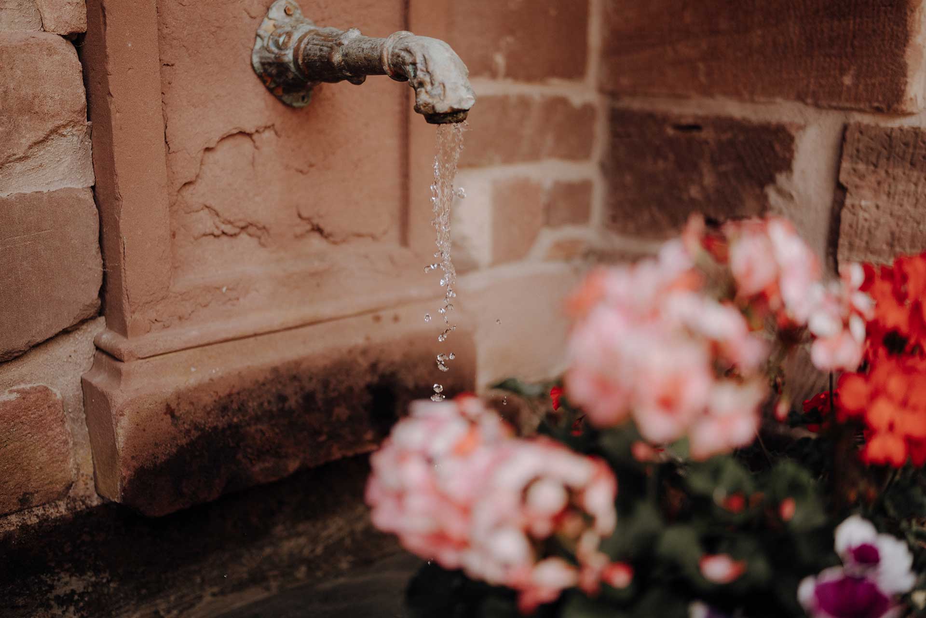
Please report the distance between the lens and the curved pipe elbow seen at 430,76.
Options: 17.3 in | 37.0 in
37.0 in
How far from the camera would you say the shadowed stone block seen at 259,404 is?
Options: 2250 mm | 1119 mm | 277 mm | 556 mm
1119 mm
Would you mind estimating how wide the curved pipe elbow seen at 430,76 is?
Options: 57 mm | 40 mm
40 mm
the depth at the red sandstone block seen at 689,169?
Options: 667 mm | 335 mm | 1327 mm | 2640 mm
1327 mm
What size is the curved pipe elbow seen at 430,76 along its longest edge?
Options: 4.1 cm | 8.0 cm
8.0 cm
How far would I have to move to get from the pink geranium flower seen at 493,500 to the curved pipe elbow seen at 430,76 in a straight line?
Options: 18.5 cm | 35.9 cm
35.9 cm
